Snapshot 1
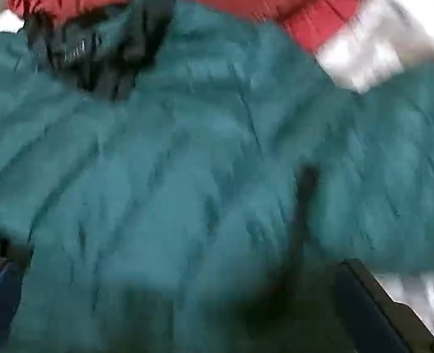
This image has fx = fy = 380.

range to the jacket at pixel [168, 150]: 27 cm.
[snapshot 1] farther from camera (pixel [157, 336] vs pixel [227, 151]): Pixel [227, 151].
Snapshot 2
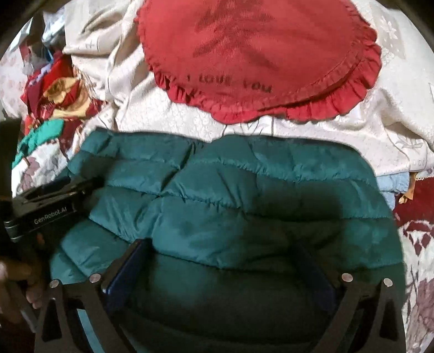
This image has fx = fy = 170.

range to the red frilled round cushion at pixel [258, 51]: 18 cm.
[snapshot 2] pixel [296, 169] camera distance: 14 cm.
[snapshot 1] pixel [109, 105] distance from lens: 31 cm.
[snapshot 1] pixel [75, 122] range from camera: 28 cm.
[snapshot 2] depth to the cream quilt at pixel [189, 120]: 30 cm.
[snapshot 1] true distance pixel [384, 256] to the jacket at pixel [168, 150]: 17 cm.
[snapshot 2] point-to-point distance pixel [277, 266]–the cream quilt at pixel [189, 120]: 27 cm.
